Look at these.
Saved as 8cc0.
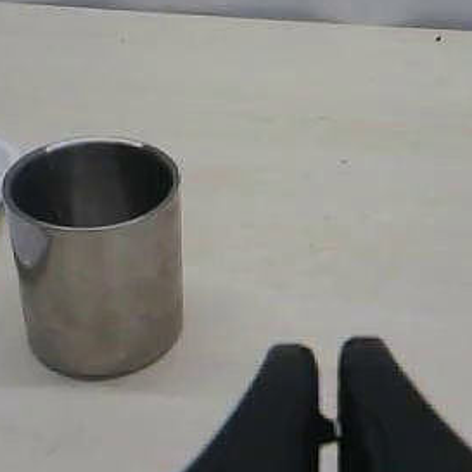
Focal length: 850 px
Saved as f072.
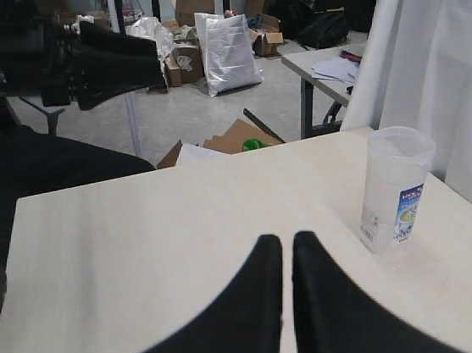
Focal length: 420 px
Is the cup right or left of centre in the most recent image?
right
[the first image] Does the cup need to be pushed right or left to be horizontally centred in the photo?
right
